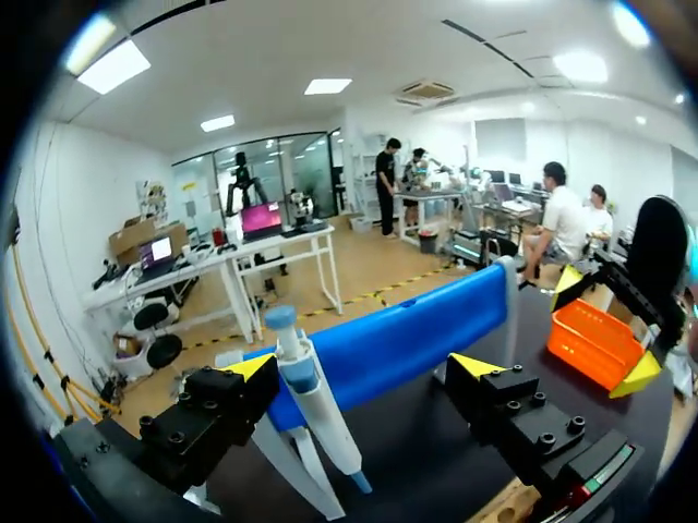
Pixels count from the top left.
Q1. Depth ordering question: the spot at pixel (478,201) in front of the spot at pixel (255,145) relative to the camera? Yes or no?
A1. yes

Q2. Which one is less deep in the scene, the spot at pixel (389,227) or the spot at pixel (462,428)?
A2. spot at pixel (462,428)

Q3. At what distance from the camera does the spot at pixel (324,146) appear, in feet?
A3. 17.0

